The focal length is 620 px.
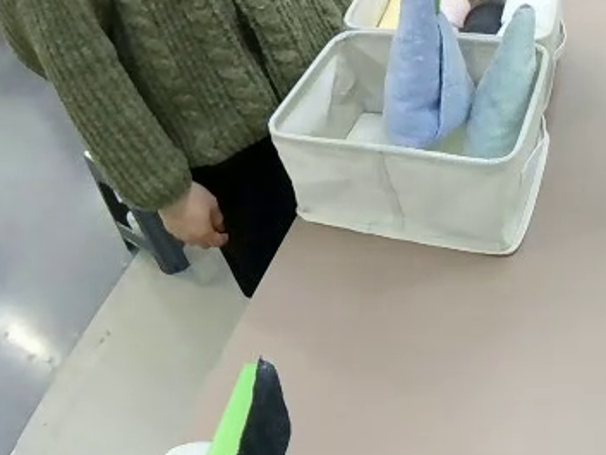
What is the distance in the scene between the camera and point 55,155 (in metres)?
2.68

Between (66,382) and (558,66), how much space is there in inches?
64.69

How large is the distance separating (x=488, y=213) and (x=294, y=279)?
232 millimetres

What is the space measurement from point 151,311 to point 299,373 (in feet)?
4.52

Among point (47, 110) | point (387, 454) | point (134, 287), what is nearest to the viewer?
point (387, 454)

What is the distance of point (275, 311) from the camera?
2.265ft

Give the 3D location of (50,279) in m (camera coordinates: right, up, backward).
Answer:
(-0.919, -0.194, -2.140)

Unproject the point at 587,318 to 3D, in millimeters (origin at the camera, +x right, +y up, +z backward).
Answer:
(286, -96, -582)

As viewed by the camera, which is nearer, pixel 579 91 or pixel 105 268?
pixel 579 91

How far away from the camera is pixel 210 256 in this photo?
2019 mm

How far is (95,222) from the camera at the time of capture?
2284 mm

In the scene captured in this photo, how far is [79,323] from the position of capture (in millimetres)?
1963

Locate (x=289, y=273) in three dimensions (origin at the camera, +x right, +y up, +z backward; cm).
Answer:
(-1.6, -5.4, -72.2)

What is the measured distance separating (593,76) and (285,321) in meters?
0.56

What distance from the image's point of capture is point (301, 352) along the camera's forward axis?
0.65 m

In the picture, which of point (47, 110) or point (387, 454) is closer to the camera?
point (387, 454)

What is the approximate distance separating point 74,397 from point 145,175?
1309mm

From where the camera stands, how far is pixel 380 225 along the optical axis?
716 millimetres

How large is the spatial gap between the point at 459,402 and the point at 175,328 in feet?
4.58

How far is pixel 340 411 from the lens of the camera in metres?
0.59

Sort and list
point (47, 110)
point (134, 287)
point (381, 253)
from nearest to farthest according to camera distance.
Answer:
point (381, 253) → point (134, 287) → point (47, 110)

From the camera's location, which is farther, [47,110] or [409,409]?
[47,110]

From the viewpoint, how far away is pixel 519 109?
0.63 m
